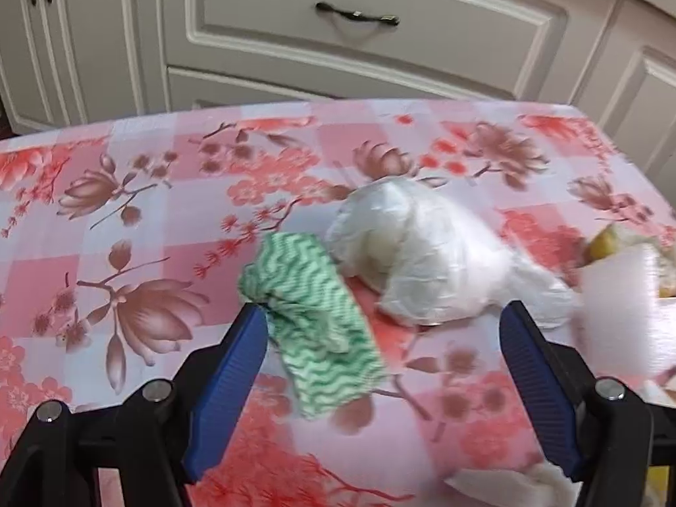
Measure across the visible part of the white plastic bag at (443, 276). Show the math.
True size: about 6.2 cm
Endpoints: (408, 323), (484, 223)
Apparent size = sqrt((484 - 408)^2 + (323 - 223)^2) = 126 px
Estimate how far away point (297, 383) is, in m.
0.168
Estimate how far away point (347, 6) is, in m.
0.570
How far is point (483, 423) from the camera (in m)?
0.179
